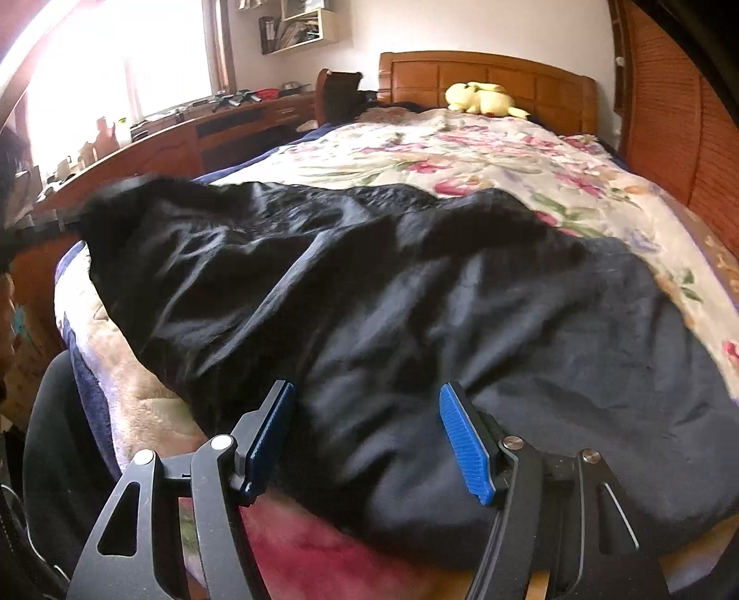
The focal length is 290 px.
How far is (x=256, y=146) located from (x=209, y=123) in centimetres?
36.4

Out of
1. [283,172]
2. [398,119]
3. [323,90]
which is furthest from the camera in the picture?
[398,119]

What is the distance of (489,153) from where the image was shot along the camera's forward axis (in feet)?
2.360

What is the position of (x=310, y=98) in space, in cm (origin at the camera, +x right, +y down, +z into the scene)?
(-40.6, -151.8, 156.1)

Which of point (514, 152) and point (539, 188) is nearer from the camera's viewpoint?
point (539, 188)

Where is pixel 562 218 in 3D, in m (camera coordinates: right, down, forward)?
(0.332, -0.163, 0.386)

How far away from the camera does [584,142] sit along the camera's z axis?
99.4 centimetres

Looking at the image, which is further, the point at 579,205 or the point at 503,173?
the point at 503,173

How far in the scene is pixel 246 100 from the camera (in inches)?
51.44

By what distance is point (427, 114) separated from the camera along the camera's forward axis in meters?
1.289

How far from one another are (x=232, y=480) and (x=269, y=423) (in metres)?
0.024

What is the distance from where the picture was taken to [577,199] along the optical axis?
458mm

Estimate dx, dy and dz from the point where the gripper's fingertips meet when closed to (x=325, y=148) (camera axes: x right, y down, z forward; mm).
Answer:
(-150, -611, 736)

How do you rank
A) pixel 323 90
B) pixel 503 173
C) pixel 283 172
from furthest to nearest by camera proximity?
pixel 323 90
pixel 283 172
pixel 503 173

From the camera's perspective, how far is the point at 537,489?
5.1 centimetres

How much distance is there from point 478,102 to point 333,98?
31.24 inches

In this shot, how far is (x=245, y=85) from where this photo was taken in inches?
55.95

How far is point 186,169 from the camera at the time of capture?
100.6cm

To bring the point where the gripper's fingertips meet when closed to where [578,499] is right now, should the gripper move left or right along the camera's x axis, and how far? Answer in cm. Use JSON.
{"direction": "right", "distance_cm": 5.3}

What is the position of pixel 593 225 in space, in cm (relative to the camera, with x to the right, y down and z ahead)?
(40.7, -16.1, 37.7)

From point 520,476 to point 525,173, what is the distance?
0.708 m

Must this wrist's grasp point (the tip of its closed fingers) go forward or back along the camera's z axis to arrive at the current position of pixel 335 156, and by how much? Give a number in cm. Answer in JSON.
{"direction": "forward", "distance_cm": 59.7}

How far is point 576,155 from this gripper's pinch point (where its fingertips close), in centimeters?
121.5

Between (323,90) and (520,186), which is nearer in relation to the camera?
(520,186)

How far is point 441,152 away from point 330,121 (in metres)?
0.827

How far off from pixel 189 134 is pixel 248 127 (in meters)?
0.410

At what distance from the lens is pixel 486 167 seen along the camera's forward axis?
0.566 meters
